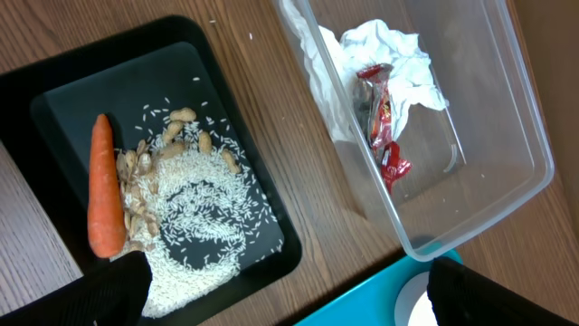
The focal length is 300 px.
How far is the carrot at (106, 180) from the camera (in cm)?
28.5
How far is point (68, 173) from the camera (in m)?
0.28
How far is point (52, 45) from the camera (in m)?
0.28
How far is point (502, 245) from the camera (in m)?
0.42
